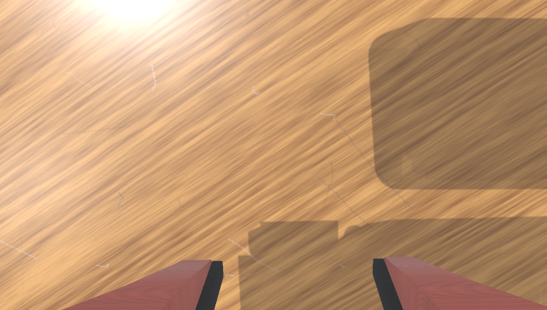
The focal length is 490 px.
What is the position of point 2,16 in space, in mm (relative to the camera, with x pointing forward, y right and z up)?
(132, -70, 36)

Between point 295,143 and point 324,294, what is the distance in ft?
0.159

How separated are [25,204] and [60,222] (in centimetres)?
1.1

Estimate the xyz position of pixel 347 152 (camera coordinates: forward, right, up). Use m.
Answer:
(0.140, 0.021, 0.001)

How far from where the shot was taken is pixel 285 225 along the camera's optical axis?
0.477 feet

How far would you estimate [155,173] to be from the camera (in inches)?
5.60

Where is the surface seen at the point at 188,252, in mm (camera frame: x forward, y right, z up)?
(148, -25, -29)

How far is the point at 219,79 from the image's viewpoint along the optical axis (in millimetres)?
135

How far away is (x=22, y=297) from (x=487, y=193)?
0.469 feet

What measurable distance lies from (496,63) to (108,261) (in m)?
0.125

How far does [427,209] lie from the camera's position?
0.144 metres

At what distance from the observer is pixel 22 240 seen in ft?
0.486

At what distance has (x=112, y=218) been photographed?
0.478 ft

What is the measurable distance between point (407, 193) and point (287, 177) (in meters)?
0.035

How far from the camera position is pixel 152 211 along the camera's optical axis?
0.476 ft

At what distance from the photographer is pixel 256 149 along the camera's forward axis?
0.140 m

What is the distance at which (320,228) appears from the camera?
14.6 cm
